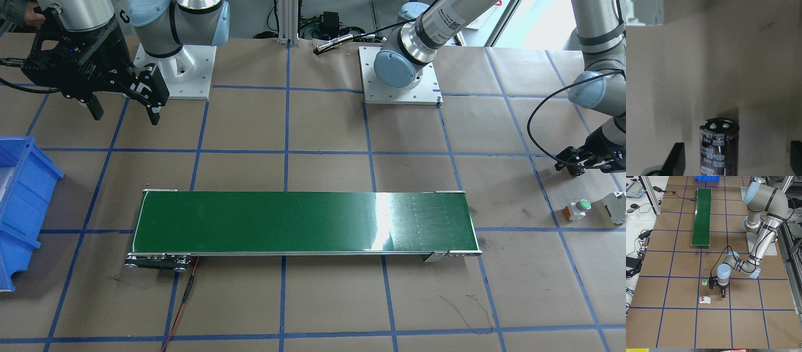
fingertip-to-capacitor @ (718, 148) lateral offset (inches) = left: 0.6
